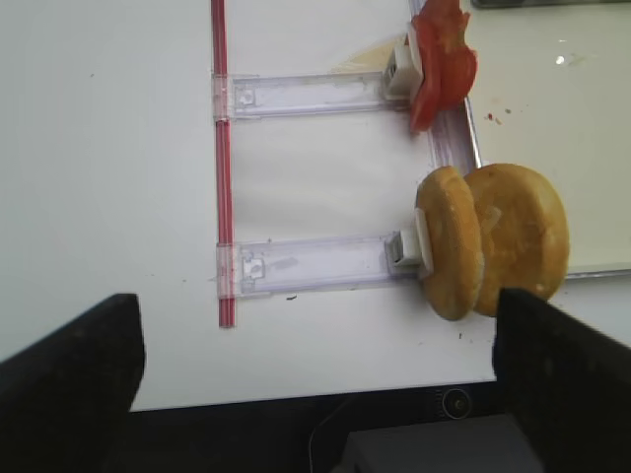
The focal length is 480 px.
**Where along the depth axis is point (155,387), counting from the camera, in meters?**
0.317 meters

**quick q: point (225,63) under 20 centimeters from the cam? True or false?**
false

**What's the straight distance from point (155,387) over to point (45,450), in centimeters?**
25.5 centimeters

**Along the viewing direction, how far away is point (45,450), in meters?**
0.080 meters

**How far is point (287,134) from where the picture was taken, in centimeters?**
37.1 centimeters

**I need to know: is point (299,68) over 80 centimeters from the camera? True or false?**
false

